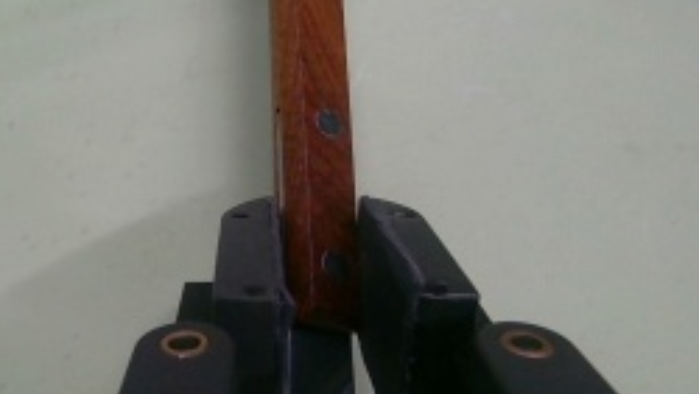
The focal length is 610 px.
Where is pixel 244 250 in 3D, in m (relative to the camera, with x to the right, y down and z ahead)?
(-0.015, 0.008, 0.087)

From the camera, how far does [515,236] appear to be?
0.496 feet

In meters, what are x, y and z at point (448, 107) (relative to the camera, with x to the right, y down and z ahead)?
(0.024, -0.022, 0.162)

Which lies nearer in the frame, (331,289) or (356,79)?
(331,289)

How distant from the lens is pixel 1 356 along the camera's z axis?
9.0 cm

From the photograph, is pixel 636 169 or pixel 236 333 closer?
pixel 236 333

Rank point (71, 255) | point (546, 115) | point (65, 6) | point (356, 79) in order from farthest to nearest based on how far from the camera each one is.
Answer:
point (546, 115)
point (356, 79)
point (65, 6)
point (71, 255)

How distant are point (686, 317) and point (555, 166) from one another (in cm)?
4.9

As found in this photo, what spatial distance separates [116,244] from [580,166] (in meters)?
0.12

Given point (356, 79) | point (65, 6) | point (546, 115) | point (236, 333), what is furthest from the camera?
point (546, 115)

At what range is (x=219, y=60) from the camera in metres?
0.14

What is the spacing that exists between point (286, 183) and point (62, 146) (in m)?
0.05

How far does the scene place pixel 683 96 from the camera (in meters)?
0.21

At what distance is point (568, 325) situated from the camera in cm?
14.5

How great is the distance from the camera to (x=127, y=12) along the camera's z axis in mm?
134

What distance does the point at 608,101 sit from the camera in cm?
19.1

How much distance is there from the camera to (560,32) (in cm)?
19.8

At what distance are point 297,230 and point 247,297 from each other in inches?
0.92

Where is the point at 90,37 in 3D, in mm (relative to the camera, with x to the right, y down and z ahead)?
(-56, -35, 127)

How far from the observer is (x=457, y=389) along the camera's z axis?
0.08m

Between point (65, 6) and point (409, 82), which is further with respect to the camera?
point (409, 82)

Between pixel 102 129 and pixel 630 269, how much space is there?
130 millimetres
